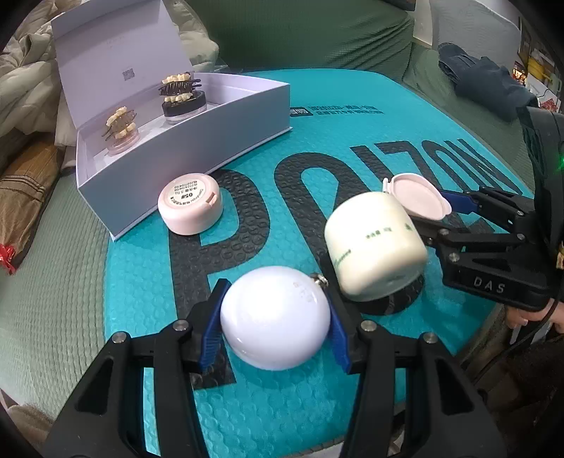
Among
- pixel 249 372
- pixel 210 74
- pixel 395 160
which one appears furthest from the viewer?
pixel 210 74

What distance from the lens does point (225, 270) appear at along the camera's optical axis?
0.135 meters

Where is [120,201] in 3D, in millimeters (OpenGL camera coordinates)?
(-118, 19, -134)

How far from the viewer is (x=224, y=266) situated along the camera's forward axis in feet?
0.449

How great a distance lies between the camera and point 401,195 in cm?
15.6

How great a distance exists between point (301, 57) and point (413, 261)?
642mm

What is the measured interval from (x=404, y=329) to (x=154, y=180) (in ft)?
0.679

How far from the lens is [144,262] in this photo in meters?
0.136

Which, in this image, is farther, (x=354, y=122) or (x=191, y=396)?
(x=354, y=122)

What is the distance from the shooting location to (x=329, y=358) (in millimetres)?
100

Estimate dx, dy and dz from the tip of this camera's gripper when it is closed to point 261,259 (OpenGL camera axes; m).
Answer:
(-0.009, 0.013, -0.010)

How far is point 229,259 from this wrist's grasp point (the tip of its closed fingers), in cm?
3.4

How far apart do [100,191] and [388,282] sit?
0.625ft

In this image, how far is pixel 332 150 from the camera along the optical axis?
0.222m

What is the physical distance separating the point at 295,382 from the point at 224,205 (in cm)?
13.5

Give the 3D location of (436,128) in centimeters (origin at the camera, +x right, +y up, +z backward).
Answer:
(31.4, 19.1, -30.2)

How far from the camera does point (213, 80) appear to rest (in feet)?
0.893

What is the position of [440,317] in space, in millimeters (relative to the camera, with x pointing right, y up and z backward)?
(114, -63, -108)

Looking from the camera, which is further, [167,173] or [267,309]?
[167,173]

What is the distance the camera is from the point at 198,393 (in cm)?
8.5

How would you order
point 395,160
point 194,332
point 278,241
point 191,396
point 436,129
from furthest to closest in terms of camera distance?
point 436,129 → point 395,160 → point 278,241 → point 194,332 → point 191,396

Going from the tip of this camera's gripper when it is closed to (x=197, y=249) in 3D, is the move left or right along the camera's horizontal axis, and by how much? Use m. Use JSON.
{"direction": "left", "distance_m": 0.054}

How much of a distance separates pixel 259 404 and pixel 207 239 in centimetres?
11.4

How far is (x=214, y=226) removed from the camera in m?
0.157

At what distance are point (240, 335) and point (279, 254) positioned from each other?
0.072 m

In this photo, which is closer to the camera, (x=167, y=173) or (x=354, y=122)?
(x=167, y=173)

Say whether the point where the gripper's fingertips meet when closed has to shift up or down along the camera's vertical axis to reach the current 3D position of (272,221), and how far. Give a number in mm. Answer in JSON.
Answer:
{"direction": "up", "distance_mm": 38}
